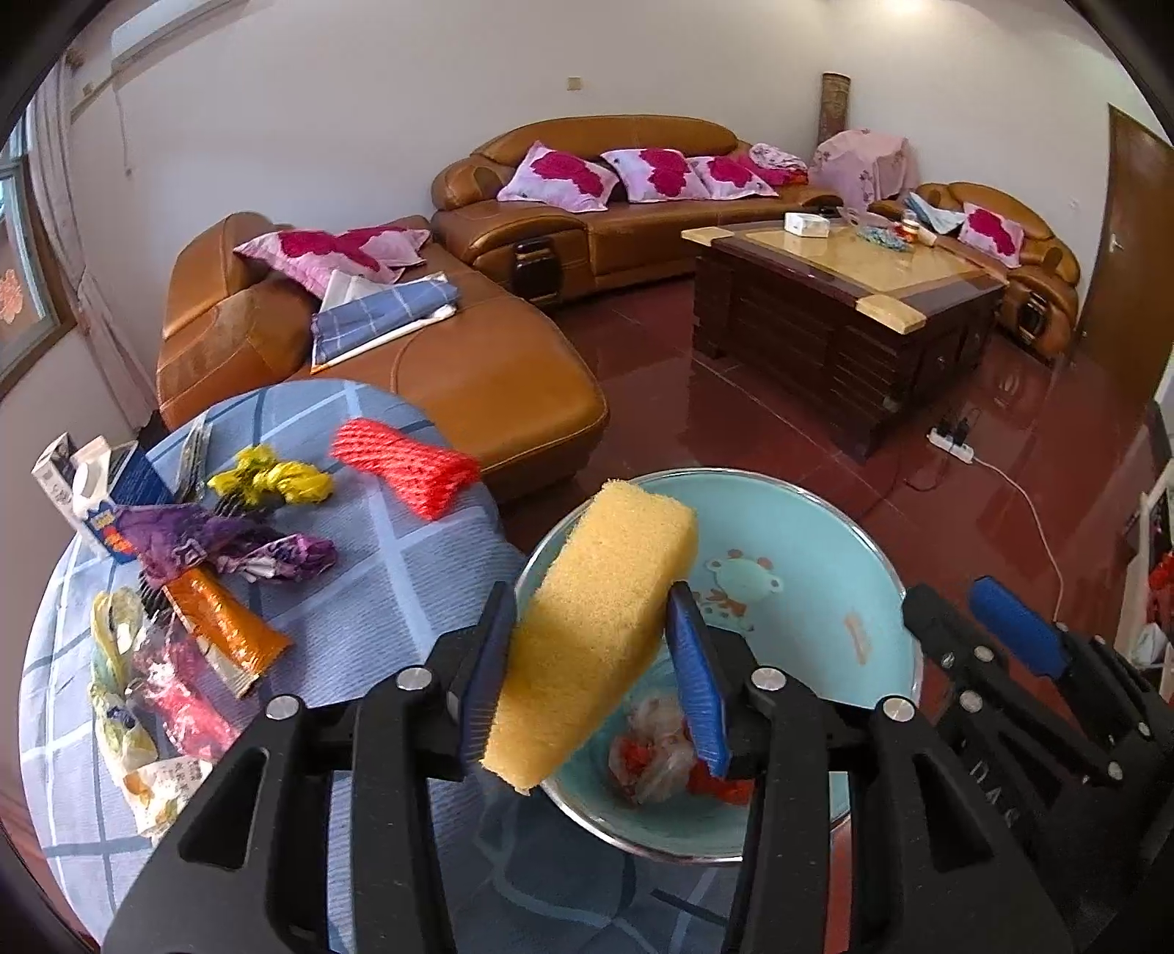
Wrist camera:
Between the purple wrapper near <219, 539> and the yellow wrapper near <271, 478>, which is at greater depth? the yellow wrapper
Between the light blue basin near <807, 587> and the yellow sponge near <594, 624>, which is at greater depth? the light blue basin
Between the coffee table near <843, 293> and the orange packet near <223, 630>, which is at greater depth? the coffee table
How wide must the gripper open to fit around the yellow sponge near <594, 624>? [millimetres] 36 mm
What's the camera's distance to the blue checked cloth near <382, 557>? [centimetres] 23.1 cm
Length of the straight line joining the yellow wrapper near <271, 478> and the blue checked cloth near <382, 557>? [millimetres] 111 mm
